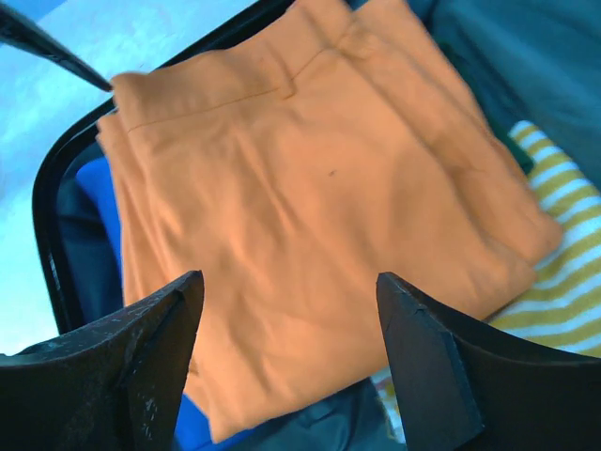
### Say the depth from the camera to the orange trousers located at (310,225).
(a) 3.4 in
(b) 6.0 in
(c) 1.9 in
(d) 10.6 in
(d) 10.6 in

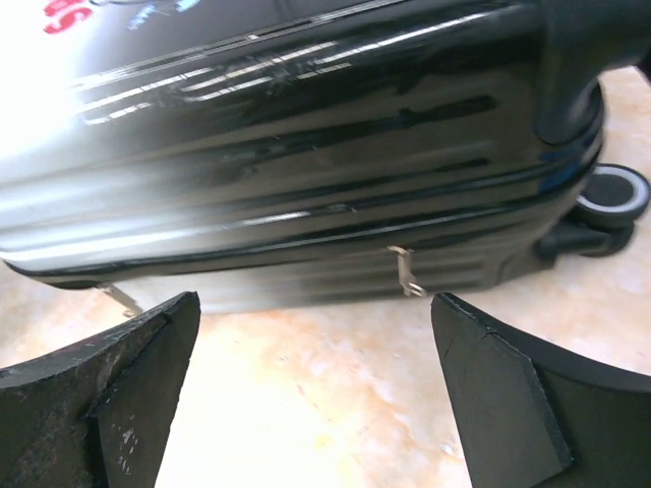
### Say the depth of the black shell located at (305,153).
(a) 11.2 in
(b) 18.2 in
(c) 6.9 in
(c) 6.9 in

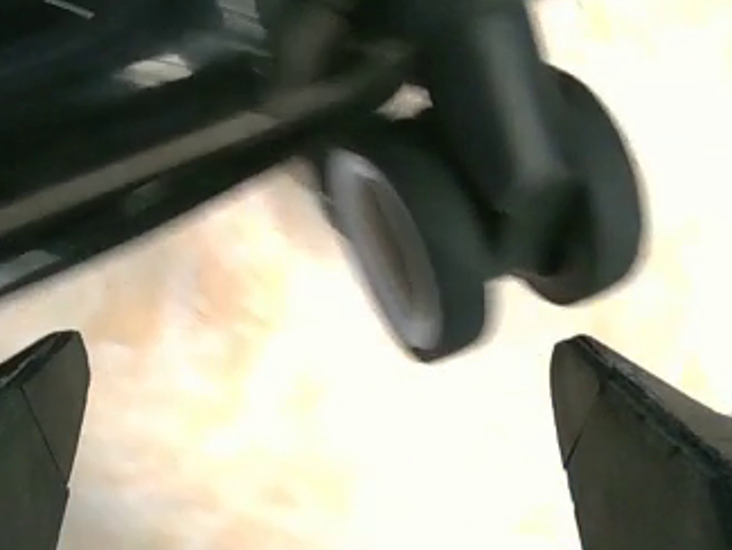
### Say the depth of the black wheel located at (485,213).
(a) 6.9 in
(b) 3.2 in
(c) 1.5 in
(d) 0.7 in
(a) 6.9 in

